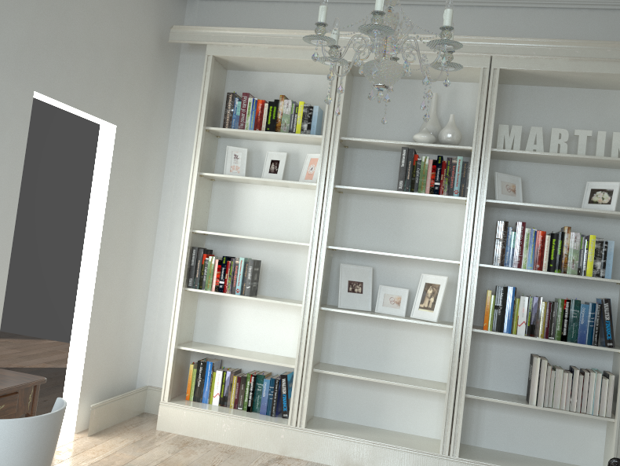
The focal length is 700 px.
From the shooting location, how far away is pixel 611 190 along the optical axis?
14.2ft

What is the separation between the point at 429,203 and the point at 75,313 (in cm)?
248

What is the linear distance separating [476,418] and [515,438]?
0.87 feet

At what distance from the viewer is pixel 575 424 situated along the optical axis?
457 cm

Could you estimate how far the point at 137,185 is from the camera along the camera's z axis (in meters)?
4.88

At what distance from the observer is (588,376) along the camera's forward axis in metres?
4.28

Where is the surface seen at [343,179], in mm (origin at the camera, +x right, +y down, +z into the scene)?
(237, -382, 4984)

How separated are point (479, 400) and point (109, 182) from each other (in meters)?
2.83

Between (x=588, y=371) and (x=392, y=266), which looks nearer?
(x=588, y=371)

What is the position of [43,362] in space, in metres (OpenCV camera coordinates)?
(-2.52, 1.23, 6.53)

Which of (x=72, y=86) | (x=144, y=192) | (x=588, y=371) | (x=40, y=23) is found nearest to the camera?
(x=40, y=23)

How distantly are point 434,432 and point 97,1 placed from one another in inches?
138

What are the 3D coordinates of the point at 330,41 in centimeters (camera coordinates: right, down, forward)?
(7, -70, 252)

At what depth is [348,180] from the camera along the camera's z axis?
497 centimetres

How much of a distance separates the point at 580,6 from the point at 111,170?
330 cm

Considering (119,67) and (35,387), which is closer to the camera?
(35,387)

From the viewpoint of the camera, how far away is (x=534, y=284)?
467 centimetres

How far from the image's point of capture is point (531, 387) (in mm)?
4346

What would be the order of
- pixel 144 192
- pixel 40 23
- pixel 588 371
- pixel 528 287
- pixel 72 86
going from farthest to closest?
pixel 144 192 → pixel 528 287 → pixel 588 371 → pixel 72 86 → pixel 40 23

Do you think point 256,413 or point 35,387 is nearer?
point 35,387

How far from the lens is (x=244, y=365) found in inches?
200

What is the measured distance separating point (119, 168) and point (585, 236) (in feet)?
10.2

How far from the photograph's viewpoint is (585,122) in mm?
4655
